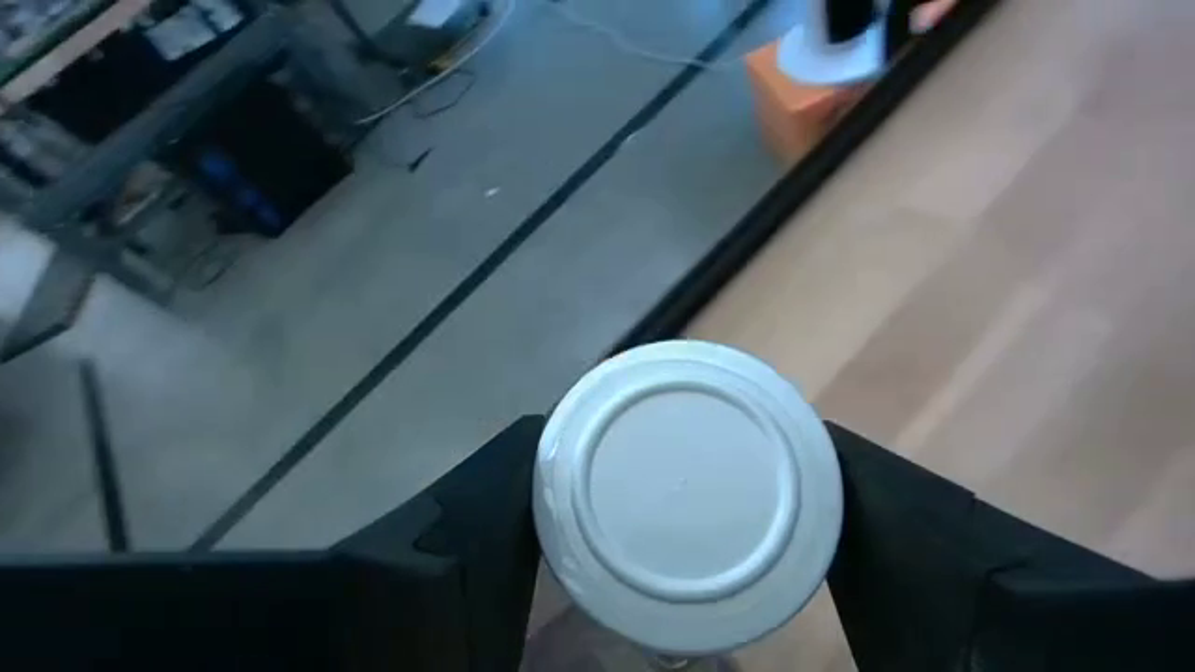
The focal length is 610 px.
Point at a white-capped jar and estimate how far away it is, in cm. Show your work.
Location: (686, 493)
Edges: (575, 386), (798, 609)
Span in pixels = √((798 - 575)² + (609 - 386)²) = 315 px
Physical span ≈ 4.4 cm
Distance = focal length × physical span / span in pixels = 610 × 4.4 / 315 = 8.5 cm
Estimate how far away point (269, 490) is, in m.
1.775
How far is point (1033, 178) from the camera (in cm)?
37.4
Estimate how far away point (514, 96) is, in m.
2.486
